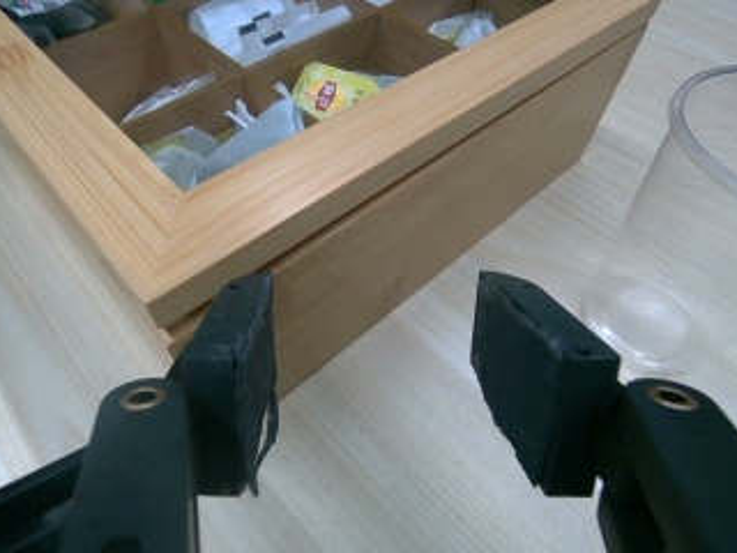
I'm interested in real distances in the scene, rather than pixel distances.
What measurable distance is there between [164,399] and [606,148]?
0.28 metres

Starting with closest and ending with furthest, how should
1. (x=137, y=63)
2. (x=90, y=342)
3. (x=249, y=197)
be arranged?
(x=249, y=197) < (x=90, y=342) < (x=137, y=63)

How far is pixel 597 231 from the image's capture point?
0.806 ft

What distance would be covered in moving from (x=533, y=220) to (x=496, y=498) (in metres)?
0.13

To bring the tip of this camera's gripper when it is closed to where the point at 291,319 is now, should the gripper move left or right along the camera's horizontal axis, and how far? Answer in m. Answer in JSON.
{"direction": "left", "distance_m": 0.024}

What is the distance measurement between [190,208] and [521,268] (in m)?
0.16

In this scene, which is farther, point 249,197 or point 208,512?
point 208,512

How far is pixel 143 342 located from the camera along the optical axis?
197mm

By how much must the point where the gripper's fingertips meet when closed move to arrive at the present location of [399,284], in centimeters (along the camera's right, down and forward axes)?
(1.2, -0.3, 8.6)

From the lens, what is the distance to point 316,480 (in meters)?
0.17

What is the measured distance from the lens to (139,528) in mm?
46

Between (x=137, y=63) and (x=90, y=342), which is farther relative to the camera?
(x=137, y=63)

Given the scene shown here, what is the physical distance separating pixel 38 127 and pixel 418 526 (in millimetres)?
166

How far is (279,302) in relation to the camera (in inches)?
5.50

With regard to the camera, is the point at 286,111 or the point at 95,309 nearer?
the point at 286,111

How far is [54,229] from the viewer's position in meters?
0.23

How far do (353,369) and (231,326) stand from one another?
0.405ft

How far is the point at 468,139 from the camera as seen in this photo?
0.16m

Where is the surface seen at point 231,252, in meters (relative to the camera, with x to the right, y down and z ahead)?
(-0.031, -0.005, 0.111)

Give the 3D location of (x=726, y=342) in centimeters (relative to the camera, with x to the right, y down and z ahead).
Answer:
(11.8, 2.2, 17.3)

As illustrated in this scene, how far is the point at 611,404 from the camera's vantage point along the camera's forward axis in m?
0.07

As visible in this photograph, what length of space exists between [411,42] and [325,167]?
0.351 ft

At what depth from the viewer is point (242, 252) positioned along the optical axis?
0.372 ft

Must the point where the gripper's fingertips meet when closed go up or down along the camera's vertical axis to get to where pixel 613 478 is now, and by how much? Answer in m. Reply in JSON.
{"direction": "down", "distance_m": 0.020}

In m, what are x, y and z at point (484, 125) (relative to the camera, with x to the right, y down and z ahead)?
(0.038, -0.049, 0.167)

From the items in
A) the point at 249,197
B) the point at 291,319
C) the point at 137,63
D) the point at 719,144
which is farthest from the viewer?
the point at 137,63

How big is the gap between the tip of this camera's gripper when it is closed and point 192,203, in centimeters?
4.9
